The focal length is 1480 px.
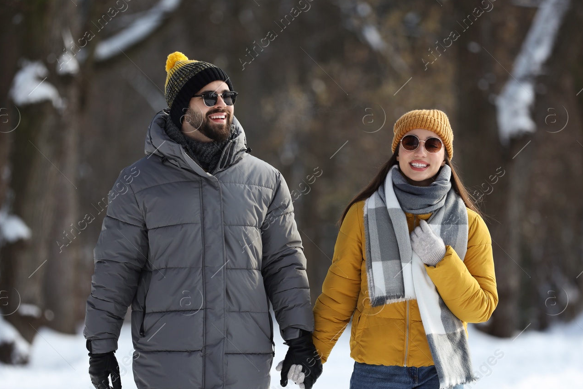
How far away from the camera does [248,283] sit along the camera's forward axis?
6.06 m

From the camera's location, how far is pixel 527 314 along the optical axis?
1549 inches

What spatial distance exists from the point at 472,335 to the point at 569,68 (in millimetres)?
6698

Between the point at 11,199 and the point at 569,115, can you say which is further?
the point at 569,115

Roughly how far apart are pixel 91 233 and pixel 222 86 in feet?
115

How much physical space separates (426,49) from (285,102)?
14.9 ft

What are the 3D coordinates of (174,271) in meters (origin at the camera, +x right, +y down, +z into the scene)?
(-0.47, 0.31, 5.90)

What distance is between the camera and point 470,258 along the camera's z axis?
19.6ft

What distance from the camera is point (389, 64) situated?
31218 millimetres

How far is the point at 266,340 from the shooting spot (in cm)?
611

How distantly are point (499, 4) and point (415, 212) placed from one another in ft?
51.6

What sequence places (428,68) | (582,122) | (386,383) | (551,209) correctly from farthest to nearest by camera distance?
(551,209) > (428,68) > (582,122) > (386,383)

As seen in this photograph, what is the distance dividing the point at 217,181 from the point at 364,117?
2551 centimetres

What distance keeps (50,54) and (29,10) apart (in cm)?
55

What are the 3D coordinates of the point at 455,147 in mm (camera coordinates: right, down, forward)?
(2304, -658, 20903)

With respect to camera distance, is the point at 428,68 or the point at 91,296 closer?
the point at 91,296

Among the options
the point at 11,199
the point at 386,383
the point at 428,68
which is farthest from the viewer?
the point at 428,68

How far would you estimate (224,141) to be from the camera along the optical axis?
6.31m

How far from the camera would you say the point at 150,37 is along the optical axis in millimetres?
23413

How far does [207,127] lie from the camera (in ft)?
20.5

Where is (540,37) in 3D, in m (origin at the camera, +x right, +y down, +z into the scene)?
(3.21, -2.03, 19.20)

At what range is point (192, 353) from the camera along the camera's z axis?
19.2 feet

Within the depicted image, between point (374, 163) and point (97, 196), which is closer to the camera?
point (374, 163)
